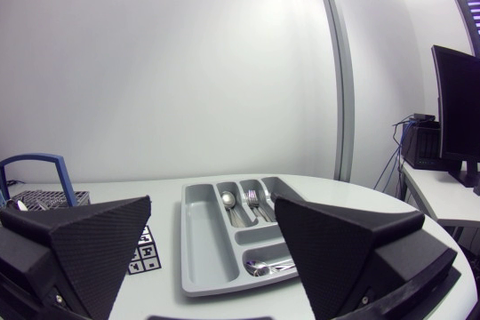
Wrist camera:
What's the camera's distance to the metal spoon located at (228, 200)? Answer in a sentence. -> The metal spoon located at (228, 200) is at a depth of 0.528 m.
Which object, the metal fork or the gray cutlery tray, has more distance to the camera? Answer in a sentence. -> Between the metal fork and the gray cutlery tray, the greater distance from the camera belongs to the metal fork.
